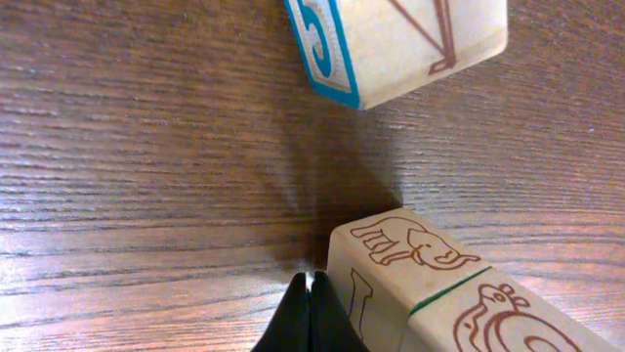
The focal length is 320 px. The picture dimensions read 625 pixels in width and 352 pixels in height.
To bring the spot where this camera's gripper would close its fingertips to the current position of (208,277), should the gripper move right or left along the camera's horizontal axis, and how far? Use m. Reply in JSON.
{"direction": "left", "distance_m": 0.030}

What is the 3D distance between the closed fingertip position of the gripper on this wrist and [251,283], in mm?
18

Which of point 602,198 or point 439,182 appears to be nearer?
point 439,182

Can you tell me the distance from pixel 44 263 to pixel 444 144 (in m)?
0.114

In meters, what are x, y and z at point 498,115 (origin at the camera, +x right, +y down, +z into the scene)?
(0.060, -0.019, 0.101)

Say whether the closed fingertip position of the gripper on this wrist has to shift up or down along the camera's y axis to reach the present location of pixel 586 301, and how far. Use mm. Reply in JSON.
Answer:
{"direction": "down", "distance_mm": 31}

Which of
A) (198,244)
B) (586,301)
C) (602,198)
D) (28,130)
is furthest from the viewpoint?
(586,301)

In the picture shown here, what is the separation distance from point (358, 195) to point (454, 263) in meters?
0.033

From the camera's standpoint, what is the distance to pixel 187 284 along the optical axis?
0.091 meters

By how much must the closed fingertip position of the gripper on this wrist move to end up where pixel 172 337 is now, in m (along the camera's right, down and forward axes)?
(-0.042, 0.016, 0.001)

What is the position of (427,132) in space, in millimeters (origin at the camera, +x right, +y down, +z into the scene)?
(34, -13, 96)

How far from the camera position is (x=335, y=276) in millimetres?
90

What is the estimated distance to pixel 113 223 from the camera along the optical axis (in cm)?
7.9

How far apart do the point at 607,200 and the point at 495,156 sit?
0.241ft

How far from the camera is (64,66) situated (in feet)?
0.210

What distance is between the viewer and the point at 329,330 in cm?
6.2

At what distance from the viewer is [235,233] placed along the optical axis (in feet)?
0.293

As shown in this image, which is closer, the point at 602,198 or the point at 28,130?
the point at 28,130

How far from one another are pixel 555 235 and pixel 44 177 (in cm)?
17.8

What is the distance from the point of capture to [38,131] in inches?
2.62

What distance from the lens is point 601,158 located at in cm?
12.4

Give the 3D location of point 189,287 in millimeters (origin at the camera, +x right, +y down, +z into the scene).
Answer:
(-36, 32, 92)

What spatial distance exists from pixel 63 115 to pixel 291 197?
0.183ft

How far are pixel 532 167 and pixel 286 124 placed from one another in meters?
0.094

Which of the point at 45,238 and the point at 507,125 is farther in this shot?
the point at 507,125

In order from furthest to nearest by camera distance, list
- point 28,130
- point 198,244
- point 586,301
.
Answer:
point 586,301, point 198,244, point 28,130

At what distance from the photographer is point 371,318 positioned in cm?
7.7
